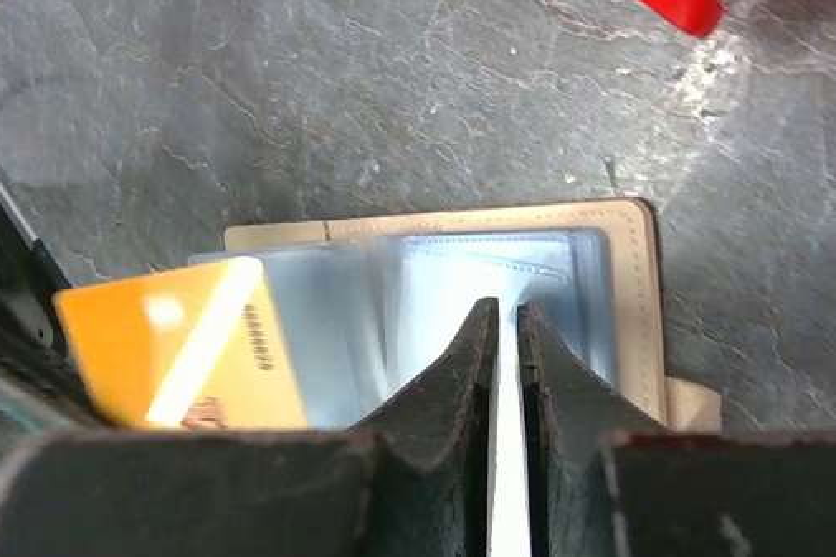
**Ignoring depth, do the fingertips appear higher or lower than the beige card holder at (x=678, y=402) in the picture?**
Higher.

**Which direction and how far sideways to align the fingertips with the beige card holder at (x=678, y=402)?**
0.038 metres to the right.

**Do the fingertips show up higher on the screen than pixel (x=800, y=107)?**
No.

